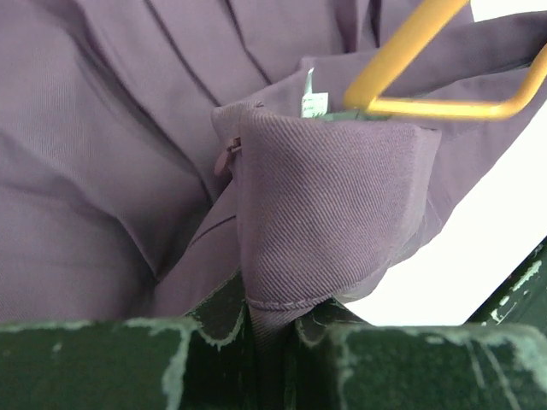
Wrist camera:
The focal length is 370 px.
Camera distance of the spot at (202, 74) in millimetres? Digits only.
234
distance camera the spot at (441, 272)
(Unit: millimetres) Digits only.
285
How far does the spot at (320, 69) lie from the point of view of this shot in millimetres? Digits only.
249
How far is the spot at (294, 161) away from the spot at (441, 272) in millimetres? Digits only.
249
